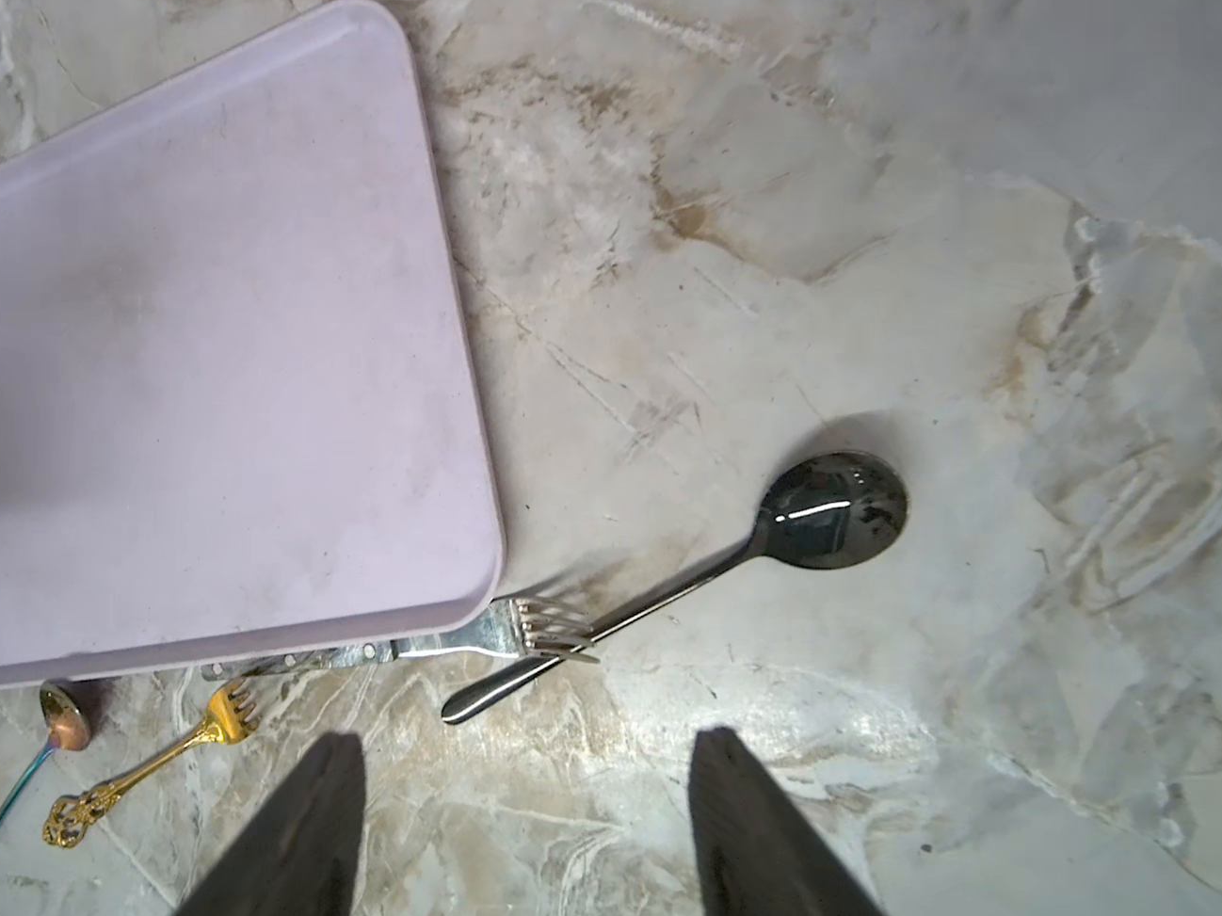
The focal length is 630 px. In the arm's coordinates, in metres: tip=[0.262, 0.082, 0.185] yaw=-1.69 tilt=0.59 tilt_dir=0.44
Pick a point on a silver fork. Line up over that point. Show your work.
Silver fork: pixel (521, 628)
Going straight down, the gripper lands at: (674, 547)
Error right in the picture: about -0.066 m
Error up in the picture: about -0.037 m
Picture right, in the arm's axes = (cos(yaw), sin(yaw)) = (cos(-1.69), sin(-1.69)) = (-0.119, -0.993)
Picture up, in the arm's axes = (-sin(yaw), cos(yaw)) = (0.993, -0.119)
Move = error right * picture right + error up * picture up = -0.066 * (-0.119, -0.993) + (-0.037) * (0.993, -0.119) = (-0.029, 0.070) m
Goal = tip + move = (0.262, 0.082) + (-0.029, 0.070) = (0.233, 0.152) m
Distance to move = sqrt((-0.029)^2 + 0.070^2) = 0.076 m
Lined up before the move (within 0.02 m)? 0.076 >= 0.02, so no
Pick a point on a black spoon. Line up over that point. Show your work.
Black spoon: pixel (676, 590)
Going straight down, the gripper lands at: (674, 547)
Error right in the picture: about 0.002 m
Error up in the picture: about -0.015 m
Picture right, in the arm's axes = (cos(yaw), sin(yaw)) = (cos(-1.69), sin(-1.69)) = (-0.119, -0.993)
Picture up, in the arm's axes = (-sin(yaw), cos(yaw)) = (0.993, -0.119)
Move = error right * picture right + error up * picture up = 0.002 * (-0.119, -0.993) + (-0.015) * (0.993, -0.119) = (-0.015, 0.000) m
Goal = tip + move = (0.262, 0.082) + (-0.015, 0.000) = (0.247, 0.082) m
Distance to move = sqrt((-0.015)^2 + 0.000^2) = 0.015 m
Lined up before the move (within 0.02 m)? 0.015 < 0.02, so yes
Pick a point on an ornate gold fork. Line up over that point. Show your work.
Ornate gold fork: pixel (153, 764)
Going straight down, the gripper lands at: (674, 547)
Error right in the picture: about -0.272 m
Error up in the picture: about -0.125 m
Picture right, in the arm's axes = (cos(yaw), sin(yaw)) = (cos(-1.69), sin(-1.69)) = (-0.119, -0.993)
Picture up, in the arm's axes = (-sin(yaw), cos(yaw)) = (0.993, -0.119)
Move = error right * picture right + error up * picture up = -0.272 * (-0.119, -0.993) + (-0.125) * (0.993, -0.119) = (-0.092, 0.285) m
Goal = tip + move = (0.262, 0.082) + (-0.092, 0.285) = (0.170, 0.367) m
Distance to move = sqrt((-0.092)^2 + 0.285^2) = 0.299 m
Lined up before the move (within 0.02 m)? 0.299 >= 0.02, so no
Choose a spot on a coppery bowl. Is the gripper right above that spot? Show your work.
Coppery bowl: pixel (70, 723)
Going straight down, the gripper lands at: (674, 547)
Error right in the picture: about -0.325 m
Error up in the picture: about -0.110 m
Picture right, in the arm's axes = (cos(yaw), sin(yaw)) = (cos(-1.69), sin(-1.69)) = (-0.119, -0.993)
Picture up, in the arm's axes = (-sin(yaw), cos(yaw)) = (0.993, -0.119)
Move = error right * picture right + error up * picture up = -0.325 * (-0.119, -0.993) + (-0.110) * (0.993, -0.119) = (-0.071, 0.336) m
Goal = tip + move = (0.262, 0.082) + (-0.071, 0.336) = (0.191, 0.418) m
Distance to move = sqrt((-0.071)^2 + 0.336^2) = 0.343 m
Lined up (within 0.02 m)? 0.343 >= 0.02, so no
